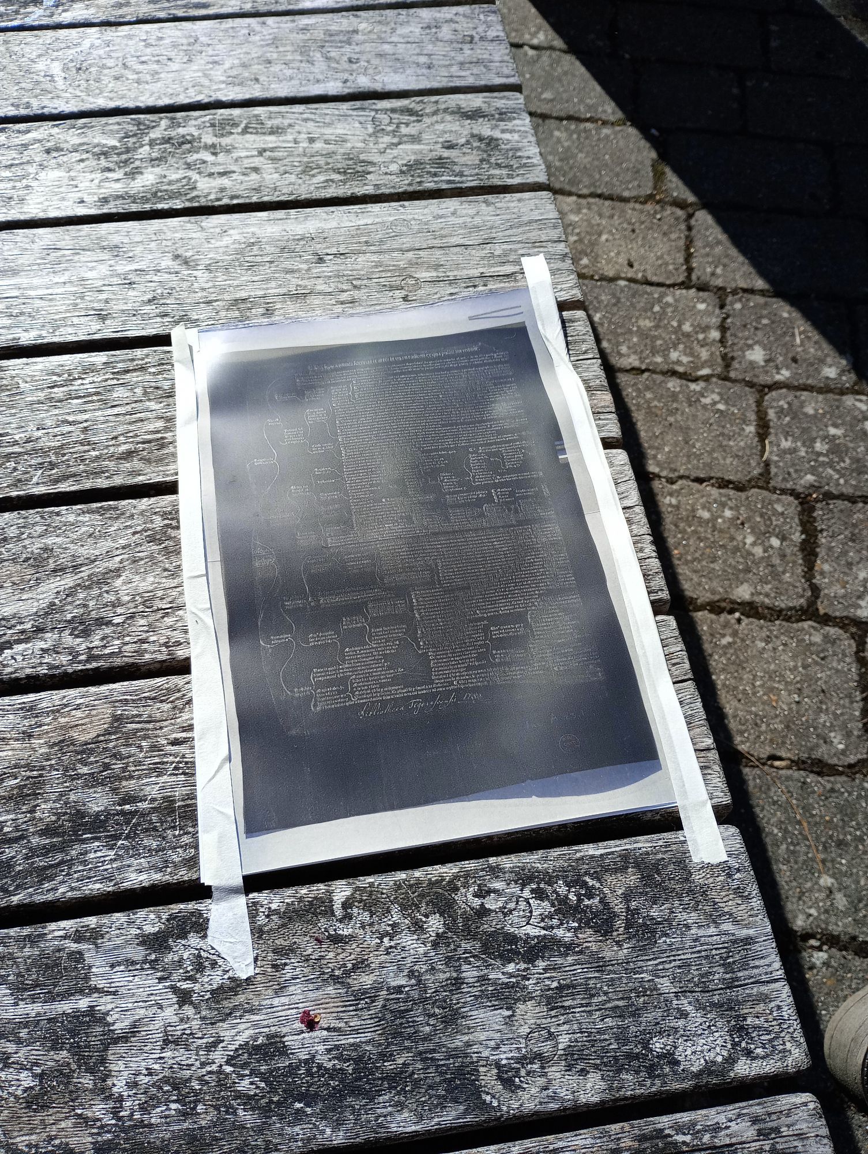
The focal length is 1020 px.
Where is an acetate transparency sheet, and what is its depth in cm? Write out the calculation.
Location: (406, 585)
Endpoints: (333, 322), (476, 834)
Size in the image = √((476 − 333)² + (834 − 322)²) = 532 px
Actual size ≈ 27.2 cm
Distance = focal length × actual size / size in the image = 1020 × 27.2 / 532 = 52.2 cm
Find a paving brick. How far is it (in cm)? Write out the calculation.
Location: (748, 172)
Endpoints: (666, 163), (830, 182)
Size in the image = √((830 − 666)² + (182 − 163)²) = 165 px
Actual size ≈ 19.6 cm
Distance = focal length × actual size / size in the image = 1020 × 19.6 / 165 = 121.2 cm
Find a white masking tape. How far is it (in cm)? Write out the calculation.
Location: (209, 694)
Endpoints: (177, 330), (241, 976)
Size in the image = √((241 − 177)² + (976 − 330)²) = 649 px
Actual size ≈ 31.1 cm
Distance = focal length × actual size / size in the image = 1020 × 31.1 / 649 = 48.9 cm
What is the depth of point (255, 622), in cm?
51.1
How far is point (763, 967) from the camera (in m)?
0.463
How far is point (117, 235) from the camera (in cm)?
61.5
